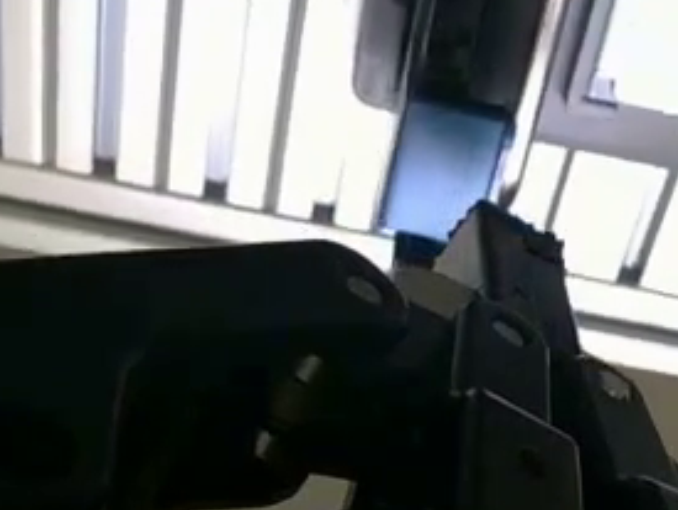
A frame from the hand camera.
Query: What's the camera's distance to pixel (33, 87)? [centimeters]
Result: Around 35.4 centimeters.
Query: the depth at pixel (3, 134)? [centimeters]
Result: Around 36.5 centimeters.
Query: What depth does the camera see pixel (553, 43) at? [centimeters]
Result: Around 17.6 centimeters.
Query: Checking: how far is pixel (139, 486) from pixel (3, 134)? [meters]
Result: Around 0.292 meters.
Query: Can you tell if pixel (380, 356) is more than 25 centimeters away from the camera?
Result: No.
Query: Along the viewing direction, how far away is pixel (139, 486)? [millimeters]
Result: Around 98 millimeters.
